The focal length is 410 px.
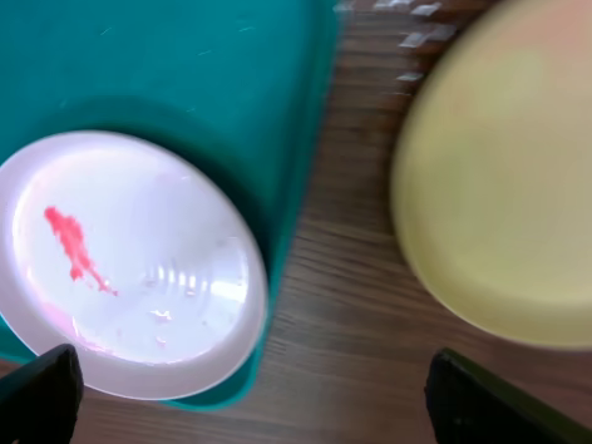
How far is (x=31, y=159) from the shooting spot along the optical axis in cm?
21.5

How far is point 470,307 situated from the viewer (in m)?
0.24

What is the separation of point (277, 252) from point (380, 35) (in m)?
0.13

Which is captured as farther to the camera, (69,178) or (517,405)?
(69,178)

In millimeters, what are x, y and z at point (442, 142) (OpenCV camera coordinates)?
(72, -40, 211)

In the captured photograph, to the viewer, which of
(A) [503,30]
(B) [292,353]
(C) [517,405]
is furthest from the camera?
(B) [292,353]

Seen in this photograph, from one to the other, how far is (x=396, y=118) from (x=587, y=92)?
83 mm

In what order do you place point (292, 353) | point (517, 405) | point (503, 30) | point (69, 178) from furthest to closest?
point (292, 353)
point (69, 178)
point (503, 30)
point (517, 405)

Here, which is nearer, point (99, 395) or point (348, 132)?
point (348, 132)

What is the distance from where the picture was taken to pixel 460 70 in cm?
19.7

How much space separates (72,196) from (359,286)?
184 millimetres

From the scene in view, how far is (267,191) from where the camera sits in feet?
0.77

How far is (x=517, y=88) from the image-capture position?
0.20 meters

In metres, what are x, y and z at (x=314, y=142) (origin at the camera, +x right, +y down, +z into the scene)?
(0.009, -0.043, 0.221)

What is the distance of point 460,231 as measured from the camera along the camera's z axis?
23.0cm

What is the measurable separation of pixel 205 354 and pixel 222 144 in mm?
143

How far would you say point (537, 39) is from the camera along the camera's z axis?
0.629 ft

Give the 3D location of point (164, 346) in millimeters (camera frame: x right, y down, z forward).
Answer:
(-91, 87, 276)

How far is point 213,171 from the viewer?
23.1 cm

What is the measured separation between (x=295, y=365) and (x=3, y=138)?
0.24m

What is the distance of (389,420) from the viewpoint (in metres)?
0.30

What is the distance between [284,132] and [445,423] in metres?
0.16

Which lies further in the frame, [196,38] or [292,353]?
[292,353]
